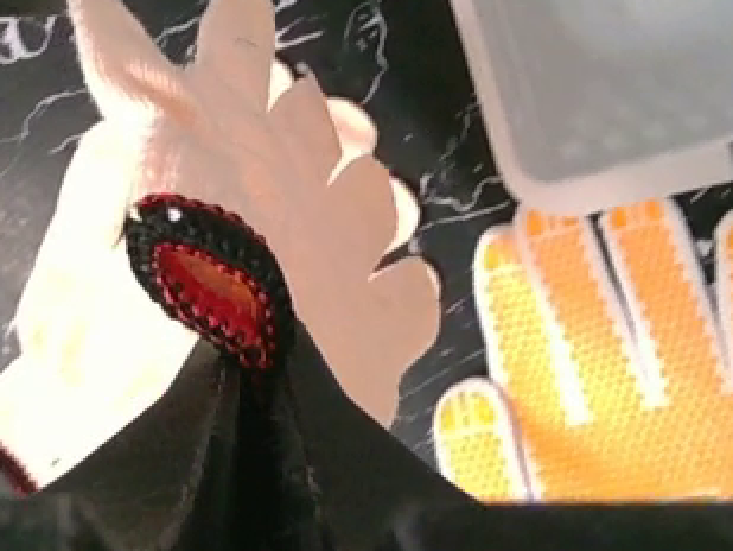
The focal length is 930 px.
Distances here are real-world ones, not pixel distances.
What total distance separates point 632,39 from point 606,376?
12.8 cm

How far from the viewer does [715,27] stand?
356mm

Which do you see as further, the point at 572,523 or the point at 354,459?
the point at 354,459

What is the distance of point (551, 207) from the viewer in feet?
0.931

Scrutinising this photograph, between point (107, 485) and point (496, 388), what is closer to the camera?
point (107, 485)

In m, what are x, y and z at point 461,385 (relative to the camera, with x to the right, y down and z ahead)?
(0.035, 0.041, 0.364)

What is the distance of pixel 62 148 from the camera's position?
15.27 inches

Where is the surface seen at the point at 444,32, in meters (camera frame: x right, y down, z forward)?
(0.031, -0.097, 0.369)

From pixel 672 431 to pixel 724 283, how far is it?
0.188 feet

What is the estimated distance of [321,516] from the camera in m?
0.073

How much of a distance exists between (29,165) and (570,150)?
0.225 m

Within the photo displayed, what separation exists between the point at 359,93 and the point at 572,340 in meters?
0.126

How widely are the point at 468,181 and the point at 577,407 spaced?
9.5cm

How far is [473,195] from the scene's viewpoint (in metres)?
0.370

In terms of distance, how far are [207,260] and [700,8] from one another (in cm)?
29.5

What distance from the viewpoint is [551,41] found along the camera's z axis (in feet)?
1.186

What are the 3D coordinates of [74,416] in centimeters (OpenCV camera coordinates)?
(-12.1, 5.8, 38.0)

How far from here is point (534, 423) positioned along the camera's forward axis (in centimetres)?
36.1

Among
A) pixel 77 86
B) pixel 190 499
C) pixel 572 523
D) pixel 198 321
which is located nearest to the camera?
pixel 572 523

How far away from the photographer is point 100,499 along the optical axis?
0.077m

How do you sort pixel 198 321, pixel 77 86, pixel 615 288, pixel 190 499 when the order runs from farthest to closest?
pixel 77 86 > pixel 615 288 > pixel 198 321 > pixel 190 499

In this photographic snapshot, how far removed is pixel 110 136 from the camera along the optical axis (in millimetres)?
380

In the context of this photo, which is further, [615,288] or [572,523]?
[615,288]
